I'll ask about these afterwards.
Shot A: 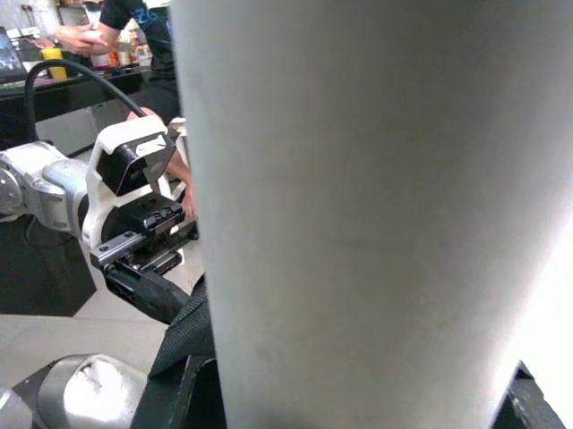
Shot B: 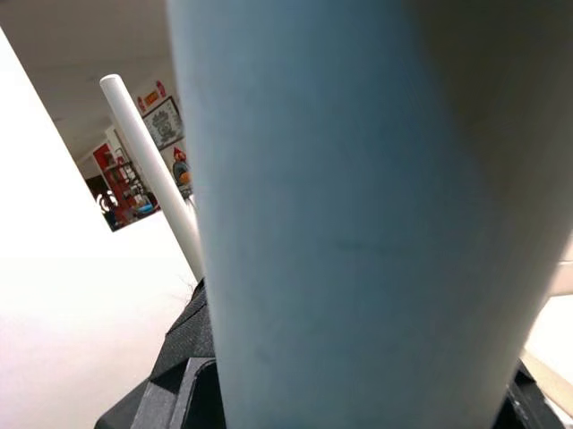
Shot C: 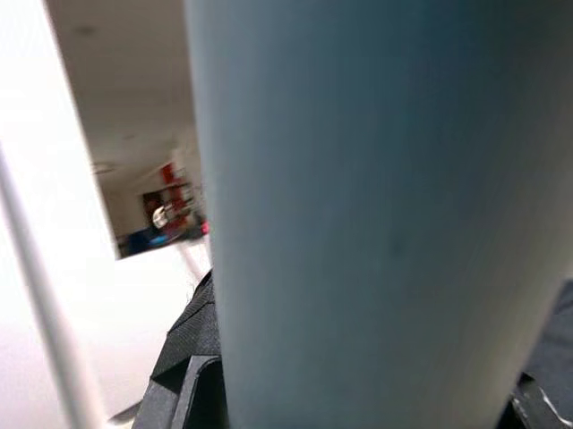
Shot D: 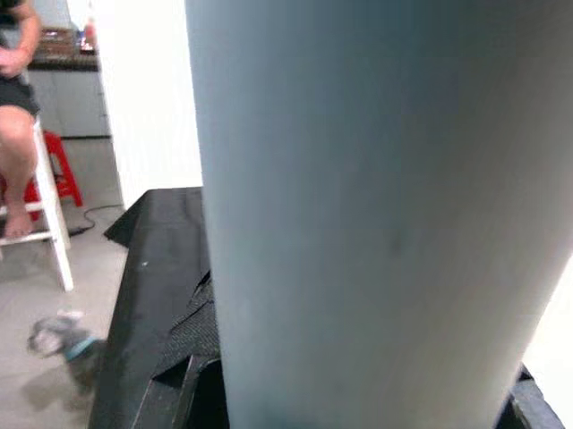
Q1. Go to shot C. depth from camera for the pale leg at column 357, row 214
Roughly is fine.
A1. 2 in.

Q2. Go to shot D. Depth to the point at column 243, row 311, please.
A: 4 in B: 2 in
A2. B

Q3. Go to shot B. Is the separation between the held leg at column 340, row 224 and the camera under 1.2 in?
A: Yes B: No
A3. B

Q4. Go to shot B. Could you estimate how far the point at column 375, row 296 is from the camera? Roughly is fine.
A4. 2 in.

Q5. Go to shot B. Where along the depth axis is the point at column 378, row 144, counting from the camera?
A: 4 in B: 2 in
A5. B

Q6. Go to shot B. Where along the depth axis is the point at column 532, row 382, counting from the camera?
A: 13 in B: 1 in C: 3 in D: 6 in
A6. C

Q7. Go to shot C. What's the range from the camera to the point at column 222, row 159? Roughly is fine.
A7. 2 in.

